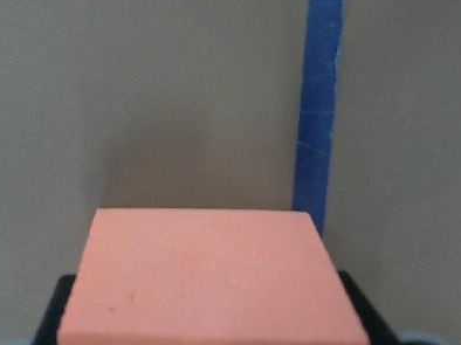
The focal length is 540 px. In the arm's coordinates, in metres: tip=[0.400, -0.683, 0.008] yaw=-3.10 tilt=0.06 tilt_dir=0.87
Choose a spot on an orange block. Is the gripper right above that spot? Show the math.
Orange block: pixel (188, 295)
Spot straight below the gripper: (201, 291)
Error right in the picture: about -0.004 m
Error up in the picture: about 0.025 m
Picture right, in the arm's axes = (cos(yaw), sin(yaw)) = (cos(-3.10), sin(-3.10)) = (-0.999, -0.042)
Picture up, in the arm's axes = (-sin(yaw), cos(yaw)) = (0.042, -0.999)
Move = error right * picture right + error up * picture up = -0.004 * (-0.999, -0.042) + 0.025 * (0.042, -0.999) = (0.005, -0.025) m
Goal = tip + move = (0.400, -0.683) + (0.005, -0.025) = (0.405, -0.708) m
Distance to move = sqrt(0.005^2 + (-0.025)^2) = 0.025 m
Lined up (within 0.02 m)? 0.025 >= 0.02, so no
